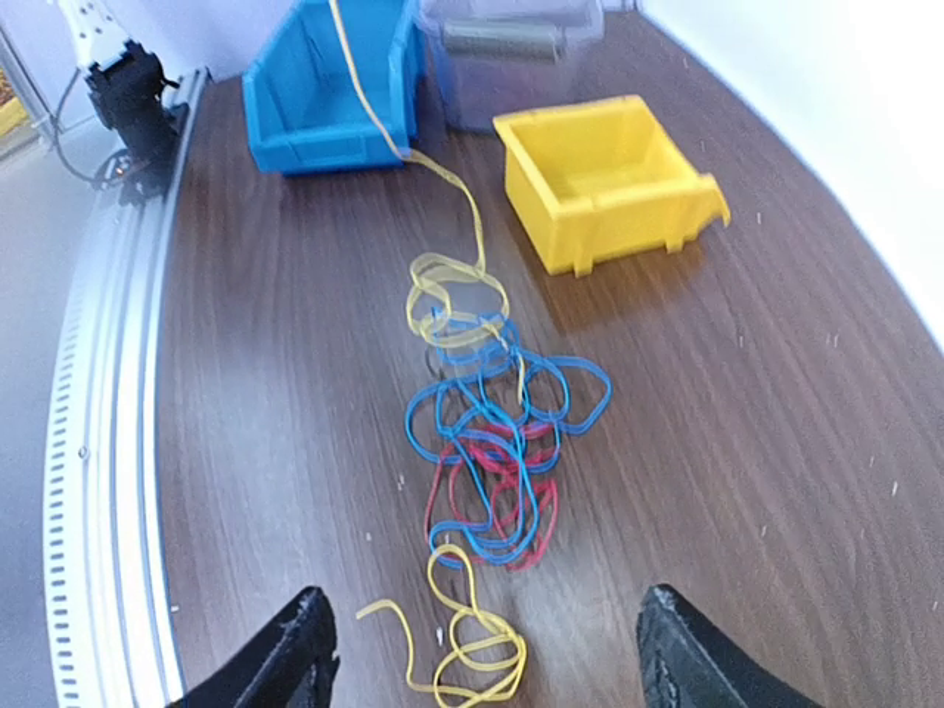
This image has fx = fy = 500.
Quick one: gripper-relative move to the small yellow bin at (x=614, y=165), all three components?
Answer: Right: 126 millimeters; up: 70 millimeters; forward: 418 millimeters
